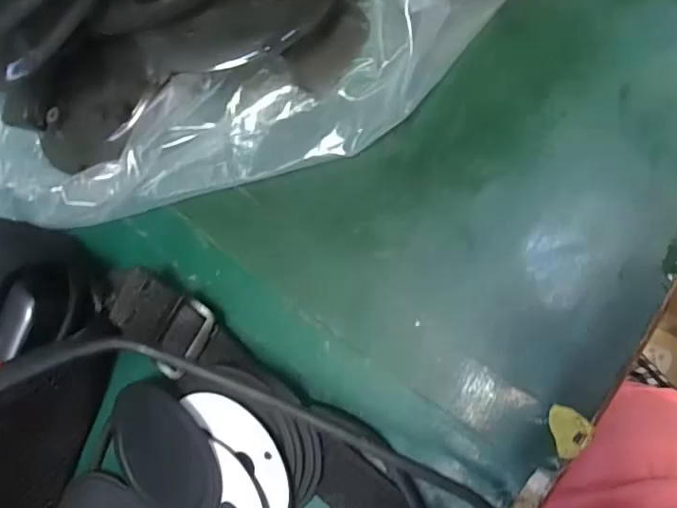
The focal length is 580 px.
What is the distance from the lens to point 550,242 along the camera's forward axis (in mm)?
199

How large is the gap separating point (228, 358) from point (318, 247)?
5.5cm

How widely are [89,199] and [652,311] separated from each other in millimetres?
241

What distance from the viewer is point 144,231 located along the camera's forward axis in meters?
0.25

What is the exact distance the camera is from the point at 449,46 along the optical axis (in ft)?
0.71

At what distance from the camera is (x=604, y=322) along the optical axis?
188 millimetres

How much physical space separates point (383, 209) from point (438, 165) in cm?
2.7

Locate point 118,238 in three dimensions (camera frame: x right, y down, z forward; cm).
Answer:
(-10.3, -0.8, 25.5)

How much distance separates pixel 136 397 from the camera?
0.733ft

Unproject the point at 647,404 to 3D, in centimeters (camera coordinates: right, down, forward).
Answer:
(19.9, 10.1, 33.6)

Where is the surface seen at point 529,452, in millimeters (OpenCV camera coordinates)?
(65, 71, 190)

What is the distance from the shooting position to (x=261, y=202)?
0.782 feet

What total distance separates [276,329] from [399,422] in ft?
0.19

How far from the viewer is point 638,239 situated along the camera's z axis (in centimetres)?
18.9

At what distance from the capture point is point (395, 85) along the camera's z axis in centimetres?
21.3

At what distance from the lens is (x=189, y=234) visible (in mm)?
246
